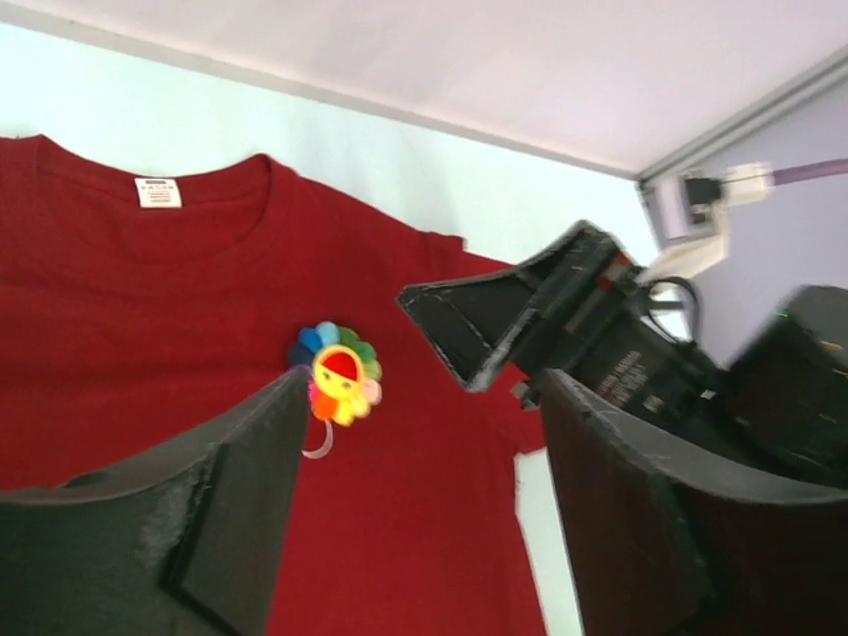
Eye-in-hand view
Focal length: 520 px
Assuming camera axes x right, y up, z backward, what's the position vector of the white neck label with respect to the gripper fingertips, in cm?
(-18.2, 10.5, -19.8)
